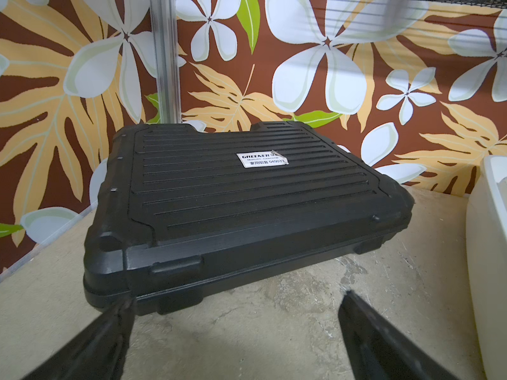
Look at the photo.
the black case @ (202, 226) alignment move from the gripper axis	1.3 inches to the left, 1.0 inches down
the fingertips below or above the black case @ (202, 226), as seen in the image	below
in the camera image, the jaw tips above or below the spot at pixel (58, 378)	above
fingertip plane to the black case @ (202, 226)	3.6 inches
